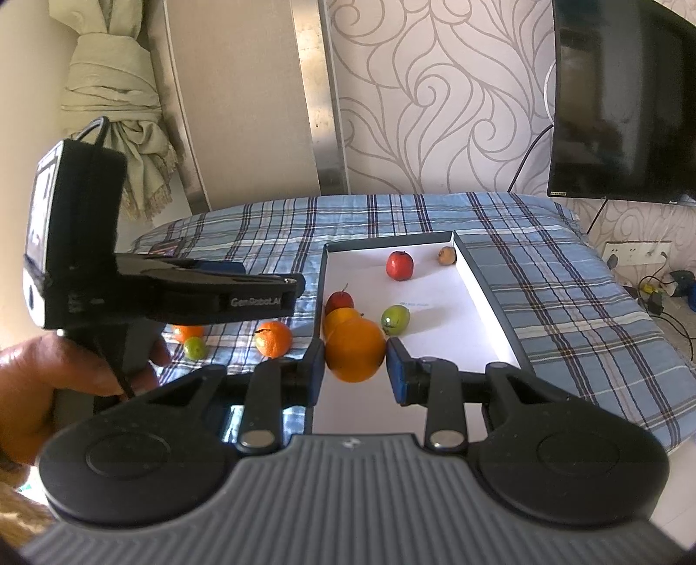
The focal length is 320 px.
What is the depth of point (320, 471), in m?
0.05
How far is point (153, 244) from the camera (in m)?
0.58
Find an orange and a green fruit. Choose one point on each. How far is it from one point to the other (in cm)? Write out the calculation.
Orange: at (356, 348), depth ~ 13.0 cm
Green fruit: at (395, 318), depth ~ 30.8 cm
Gap across the image ~ 4.2 cm
Depth gap = 30.8 - 13.0 = 17.8 cm
Total distance = sqrt(gap across the image**2 + depth gap**2) = sqrt(4.2**2 + 17.8**2) = 18.3 cm
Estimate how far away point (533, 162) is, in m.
0.64
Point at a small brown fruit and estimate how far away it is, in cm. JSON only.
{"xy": [448, 256], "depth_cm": 40.1}
